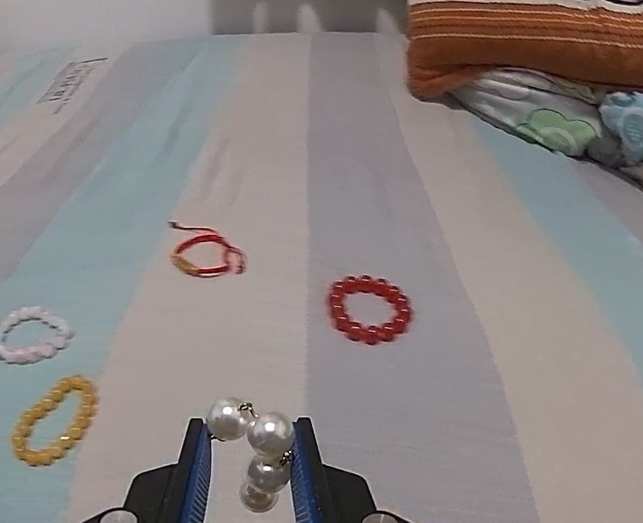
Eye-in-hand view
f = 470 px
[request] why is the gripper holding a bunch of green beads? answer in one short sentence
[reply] the beads in the gripper are actually pearly white, not green.
[request] Which lies at the greater depth: pixel (63, 459) or the bed at (548, 357)?
[reply] The bed at (548, 357).
[request] how far is pixel (88, 358) from the bed at (548, 357) in real life
Roughly is fine.
[reply] 371 mm.
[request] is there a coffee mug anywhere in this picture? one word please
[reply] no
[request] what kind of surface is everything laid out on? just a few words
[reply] a striped bed sheet
[request] Distance of pixel (63, 459) relative to pixel (118, 313)? Roughly is fine.
[reply] 141 mm.
[request] what depth is pixel (118, 313) at
Roughly is fine.
[reply] 366 mm.
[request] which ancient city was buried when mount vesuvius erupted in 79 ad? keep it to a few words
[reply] pompeii, along with herculaneum
